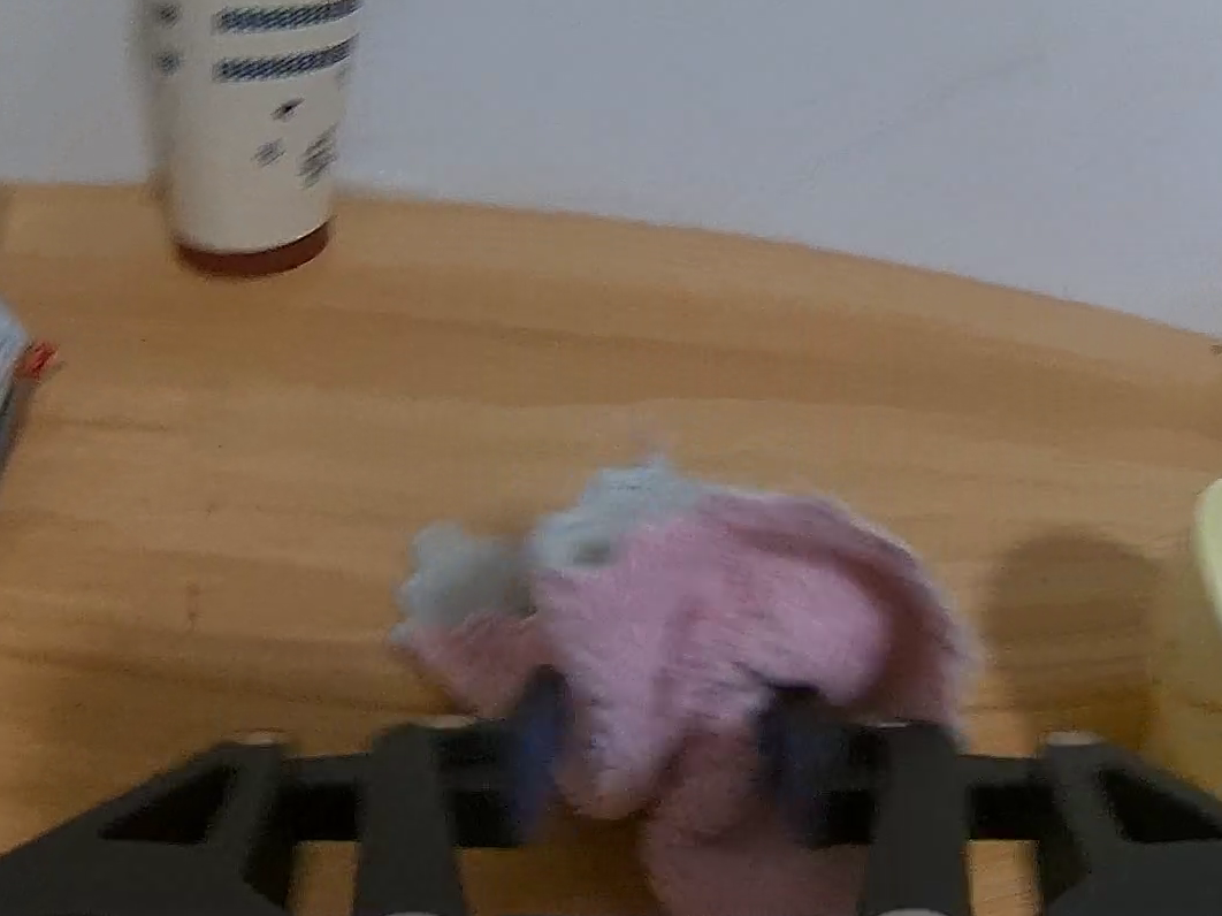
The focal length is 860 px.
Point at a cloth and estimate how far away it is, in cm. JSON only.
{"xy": [674, 597], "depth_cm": 12.6}
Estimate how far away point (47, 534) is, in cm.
19.9
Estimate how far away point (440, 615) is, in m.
0.206
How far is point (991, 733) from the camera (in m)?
0.221
